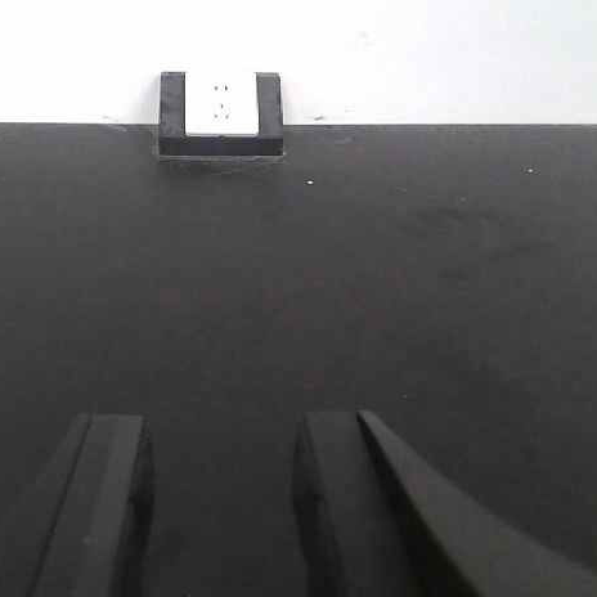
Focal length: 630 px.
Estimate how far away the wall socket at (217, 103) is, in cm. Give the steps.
Actual span ≈ 8.5 cm
Opposite edges: (184, 103), (257, 103)
Span in pixels = 257 - 184 = 73 px
Distance from the camera = focal length · actual span / span in pixels = 630 · 8.5 / 73 = 73.4 cm
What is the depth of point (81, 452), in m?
0.101
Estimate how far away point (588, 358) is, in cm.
48.9
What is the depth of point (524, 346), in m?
0.498
